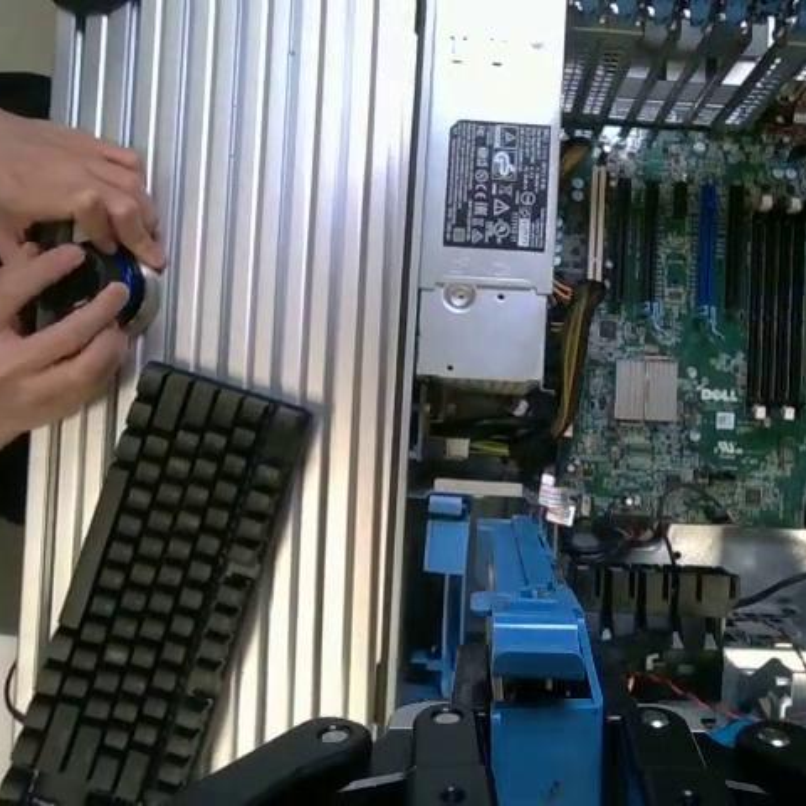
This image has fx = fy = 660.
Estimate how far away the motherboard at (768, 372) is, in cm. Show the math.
Real size ≈ 29.0 cm
Edge pixels: (767, 526), (771, 132)
Apparent size = √((771 - 767)² + (526 - 132)²) = 394 px
Depth = focal length · real size / apparent size = 660 · 29.0 / 394 = 48.6 cm
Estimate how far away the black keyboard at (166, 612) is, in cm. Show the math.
Real size ≈ 12.3 cm
Edge pixels: (72, 580), (239, 637)
Apparent size = √((239 - 72)² + (637 - 580)²) = 176 px
Depth = focal length · real size / apparent size = 660 · 12.3 / 176 = 46.1 cm
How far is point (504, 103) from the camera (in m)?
0.331
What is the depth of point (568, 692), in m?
0.112
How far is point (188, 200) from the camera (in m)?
0.498
